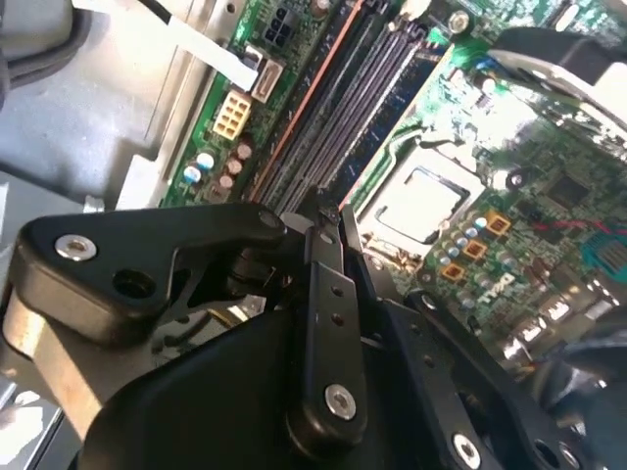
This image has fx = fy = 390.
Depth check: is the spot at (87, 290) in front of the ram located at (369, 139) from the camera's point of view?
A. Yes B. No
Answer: A.
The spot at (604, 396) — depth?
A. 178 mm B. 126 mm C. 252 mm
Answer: A.
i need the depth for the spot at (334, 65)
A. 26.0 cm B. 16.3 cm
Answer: B.
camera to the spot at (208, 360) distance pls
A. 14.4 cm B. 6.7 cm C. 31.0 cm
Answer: B.
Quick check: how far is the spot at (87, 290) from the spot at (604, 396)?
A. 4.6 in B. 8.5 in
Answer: B.
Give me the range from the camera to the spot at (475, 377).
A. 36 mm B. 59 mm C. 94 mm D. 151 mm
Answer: C.
